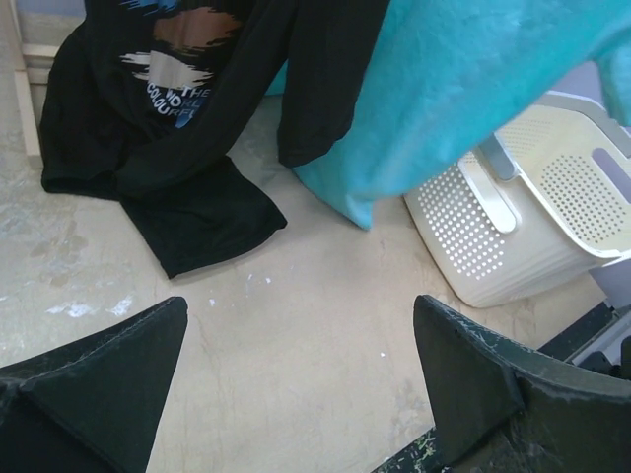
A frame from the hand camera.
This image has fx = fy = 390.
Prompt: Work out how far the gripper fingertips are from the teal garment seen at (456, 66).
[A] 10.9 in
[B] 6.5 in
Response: A

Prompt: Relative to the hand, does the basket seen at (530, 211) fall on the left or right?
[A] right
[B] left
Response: A

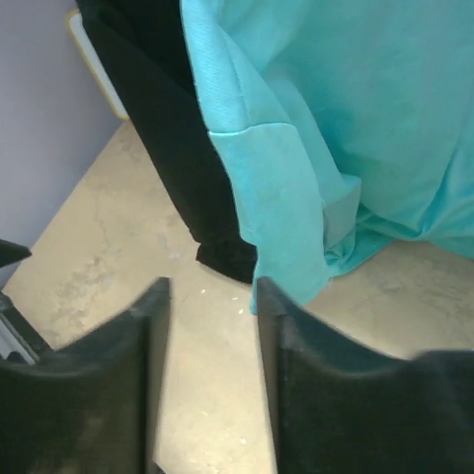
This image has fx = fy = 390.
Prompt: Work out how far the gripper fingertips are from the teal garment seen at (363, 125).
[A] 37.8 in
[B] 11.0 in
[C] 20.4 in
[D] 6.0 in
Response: B

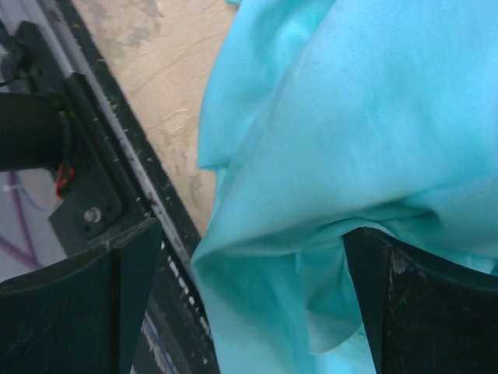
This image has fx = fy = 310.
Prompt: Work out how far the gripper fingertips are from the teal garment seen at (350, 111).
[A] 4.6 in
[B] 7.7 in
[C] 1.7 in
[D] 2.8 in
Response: D

